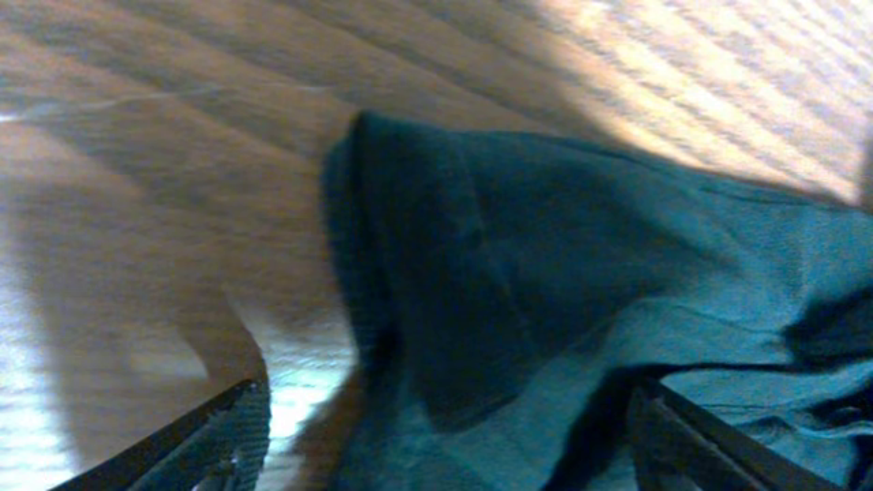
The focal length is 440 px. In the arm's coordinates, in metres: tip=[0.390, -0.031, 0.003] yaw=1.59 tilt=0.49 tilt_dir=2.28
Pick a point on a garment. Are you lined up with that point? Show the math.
Garment: pixel (562, 268)
Going straight down, the gripper lands at: (431, 398)
Offset right in the image ≈ 0.032 m
Offset up in the image ≈ 0.027 m
Image right, in the arm's axes = (cos(yaw), sin(yaw)) = (cos(1.59), sin(1.59)) = (-0.019, 1.000)
Image up, in the arm's axes = (-sin(yaw), cos(yaw)) = (-1.000, -0.019)
Move = offset right × image right + offset up × image up = 0.032 × (-0.019, 1.000) + 0.027 × (-1.000, -0.019) = (-0.028, 0.031) m
Target = tip + move = (0.390, -0.031) + (-0.028, 0.031) = (0.362, 0.000) m
Length of the move = √((-0.028)² + 0.031²) = 0.042 m
Lined up (within 0.02 m)? 0.042 ≥ 0.02, so no
